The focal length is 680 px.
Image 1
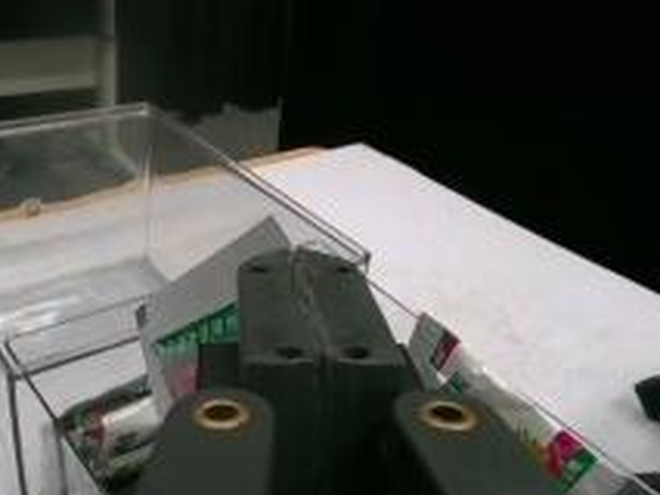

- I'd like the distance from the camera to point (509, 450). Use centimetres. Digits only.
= 6.9
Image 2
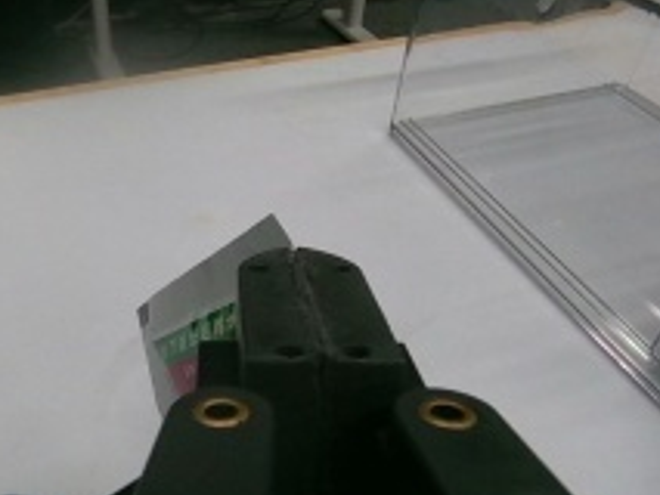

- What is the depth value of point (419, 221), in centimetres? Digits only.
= 29.6
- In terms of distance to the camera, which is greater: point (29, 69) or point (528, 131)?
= point (29, 69)
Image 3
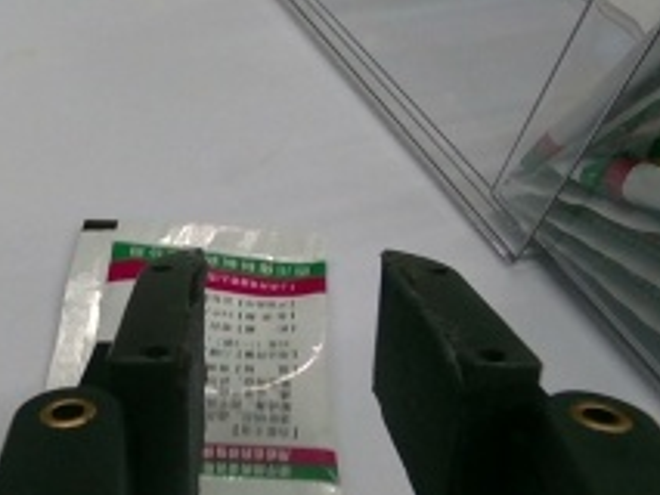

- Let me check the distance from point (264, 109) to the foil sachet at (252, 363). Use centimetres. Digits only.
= 10.7
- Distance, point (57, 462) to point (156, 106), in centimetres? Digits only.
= 19.0
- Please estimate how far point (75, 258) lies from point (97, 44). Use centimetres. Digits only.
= 10.7
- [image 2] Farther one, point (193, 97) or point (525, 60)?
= point (193, 97)
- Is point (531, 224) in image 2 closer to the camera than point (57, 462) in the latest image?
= nope
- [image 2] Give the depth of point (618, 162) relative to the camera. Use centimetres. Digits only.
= 22.9
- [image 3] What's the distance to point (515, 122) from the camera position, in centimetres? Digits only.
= 26.2
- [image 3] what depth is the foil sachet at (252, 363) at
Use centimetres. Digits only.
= 17.1
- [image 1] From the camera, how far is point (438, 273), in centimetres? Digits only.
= 50.8
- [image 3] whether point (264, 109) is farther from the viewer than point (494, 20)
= nope
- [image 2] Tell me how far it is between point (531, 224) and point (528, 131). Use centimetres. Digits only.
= 3.5
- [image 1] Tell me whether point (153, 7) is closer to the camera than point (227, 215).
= nope
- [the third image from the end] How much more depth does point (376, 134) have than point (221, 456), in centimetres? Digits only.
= 144.6
